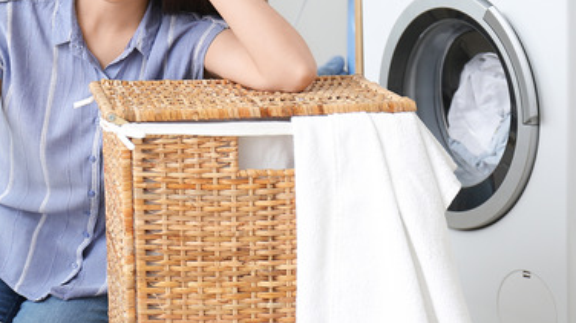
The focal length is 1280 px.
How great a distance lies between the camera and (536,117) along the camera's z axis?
224 cm

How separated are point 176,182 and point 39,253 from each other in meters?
0.53

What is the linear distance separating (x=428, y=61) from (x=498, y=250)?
16.1 inches

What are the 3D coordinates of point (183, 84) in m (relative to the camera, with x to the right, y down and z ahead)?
(-0.14, -0.10, 1.73)

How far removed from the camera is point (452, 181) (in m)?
1.57

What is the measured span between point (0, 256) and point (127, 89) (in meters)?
0.44

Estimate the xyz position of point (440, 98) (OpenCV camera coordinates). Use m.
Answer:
(0.29, -0.12, 2.51)

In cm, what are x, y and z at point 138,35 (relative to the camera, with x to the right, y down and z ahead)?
(-22, -18, 187)

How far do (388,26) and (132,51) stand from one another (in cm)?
78

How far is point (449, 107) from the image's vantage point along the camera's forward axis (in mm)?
2498

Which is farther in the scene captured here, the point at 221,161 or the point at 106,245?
the point at 106,245

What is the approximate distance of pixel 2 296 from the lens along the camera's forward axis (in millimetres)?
1978

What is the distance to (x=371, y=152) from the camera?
1.49 metres

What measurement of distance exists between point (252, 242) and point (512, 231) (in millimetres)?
922

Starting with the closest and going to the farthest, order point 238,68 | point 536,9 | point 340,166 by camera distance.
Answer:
point 340,166 → point 238,68 → point 536,9

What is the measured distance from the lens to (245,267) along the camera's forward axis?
1.52m

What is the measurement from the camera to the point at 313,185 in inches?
58.2

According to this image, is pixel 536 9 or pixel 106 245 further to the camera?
pixel 536 9

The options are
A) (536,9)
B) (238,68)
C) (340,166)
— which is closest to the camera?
(340,166)

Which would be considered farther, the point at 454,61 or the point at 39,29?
the point at 454,61

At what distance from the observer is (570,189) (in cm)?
222

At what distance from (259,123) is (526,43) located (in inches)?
34.6

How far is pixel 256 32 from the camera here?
175 cm
